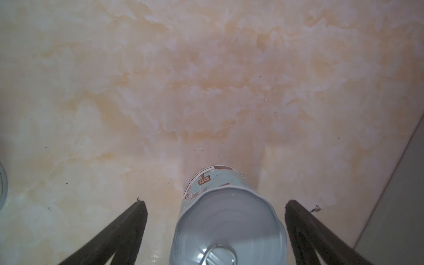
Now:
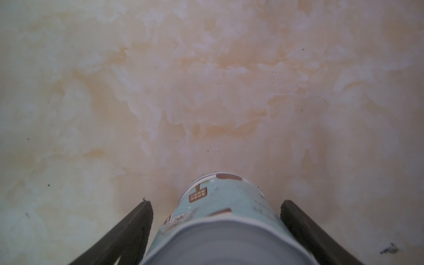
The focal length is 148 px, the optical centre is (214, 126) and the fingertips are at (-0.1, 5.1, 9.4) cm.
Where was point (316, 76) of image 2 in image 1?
[269, 95]
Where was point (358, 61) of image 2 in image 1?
[296, 85]
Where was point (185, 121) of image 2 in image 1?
[177, 129]
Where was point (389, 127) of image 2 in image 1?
[315, 129]
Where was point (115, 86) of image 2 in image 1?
[120, 103]
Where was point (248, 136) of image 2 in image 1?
[223, 138]
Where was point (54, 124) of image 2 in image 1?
[69, 135]
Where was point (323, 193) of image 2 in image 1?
[274, 175]
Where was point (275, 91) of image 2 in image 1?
[242, 106]
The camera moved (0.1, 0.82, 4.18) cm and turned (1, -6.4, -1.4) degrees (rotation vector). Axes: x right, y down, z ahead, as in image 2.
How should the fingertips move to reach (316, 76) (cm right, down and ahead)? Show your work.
In image 1: (269, 95)
Lens distortion: small
With the camera's turn undone = (269, 95) rotated by (-1, 6.4, 1.4) degrees = (289, 98)
Disparity in x = 289 − 316 = -27 px
Pixels from centre = 289 − 214 = 75 px
Depth = (focal length × move right − pixels from centre × move ahead) / disparity = (148 × 0.1 − 75 × 4.18) / (-27) = (14.8 − 313.5) / (-27) = -298.7 / (-27) = 11.1 cm
Right of the camera ≈ 7.7 cm
Down from the camera ≈ -3.5 cm
Offset = (right, down, depth) − fingertips = (7.7, -3.5, 11.1) − (-0.1, 5.1, 9.4) = (7.8, -8.6, 1.7) cm
Between the fingers? no
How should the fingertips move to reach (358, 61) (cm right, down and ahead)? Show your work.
In image 1: (296, 85)
Lens distortion: small
With the camera's turn undone = (296, 85) rotated by (-1, 6.4, 1.4) degrees = (320, 87)
Disparity in x = 320 − 358 = -38 px
Pixels from centre = 320 − 214 = 106 px
Depth = (focal length × move right − pixels from centre × move ahead) / disparity = (148 × 0.1 − 106 × 4.18) / (-38) = (14.8 − 443.08) / (-38) = -428.28 / (-38) = 11.3 cm
Right of the camera ≈ 11.1 cm
Down from the camera ≈ -4.6 cm
Offset = (right, down, depth) − fingertips = (11.1, -4.6, 11.3) − (-0.1, 5.1, 9.4) = (11.2, -9.7, 1.9) cm
Between the fingers? no
